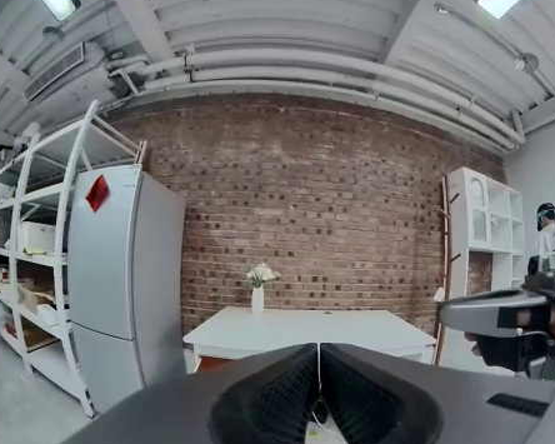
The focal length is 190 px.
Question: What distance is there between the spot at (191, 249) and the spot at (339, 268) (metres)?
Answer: Around 1.1 m, point to point.

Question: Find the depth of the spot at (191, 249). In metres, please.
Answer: I'd estimate 1.4 m.

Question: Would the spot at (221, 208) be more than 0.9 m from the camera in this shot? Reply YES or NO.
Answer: YES

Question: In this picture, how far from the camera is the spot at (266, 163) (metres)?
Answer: About 1.5 m from the camera.

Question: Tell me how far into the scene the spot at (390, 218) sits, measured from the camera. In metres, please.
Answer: It's about 1.4 m away.

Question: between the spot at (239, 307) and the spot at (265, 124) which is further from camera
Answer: My answer is the spot at (265, 124).

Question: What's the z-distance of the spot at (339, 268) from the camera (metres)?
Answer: Looks like 1.3 m.

